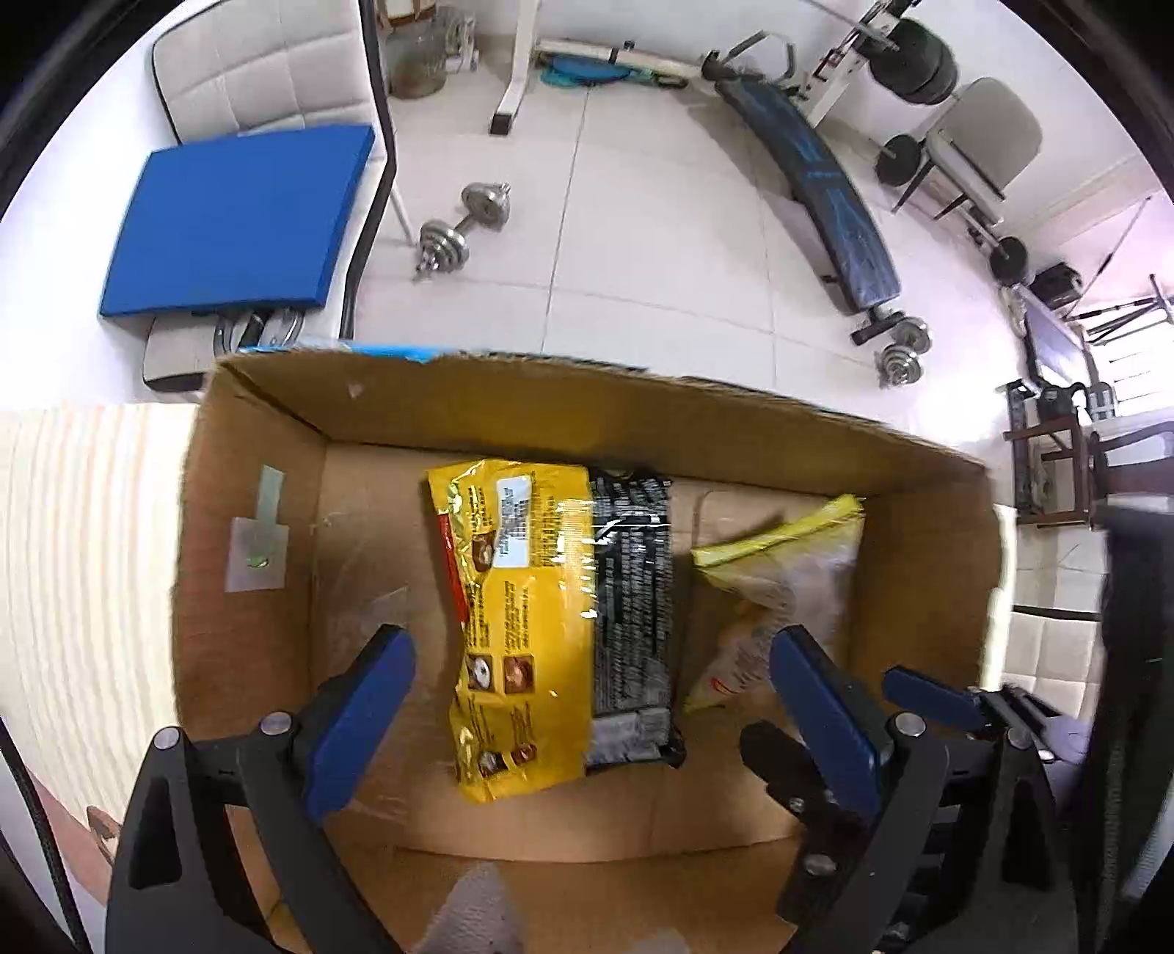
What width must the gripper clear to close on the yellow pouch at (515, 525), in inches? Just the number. 2.2
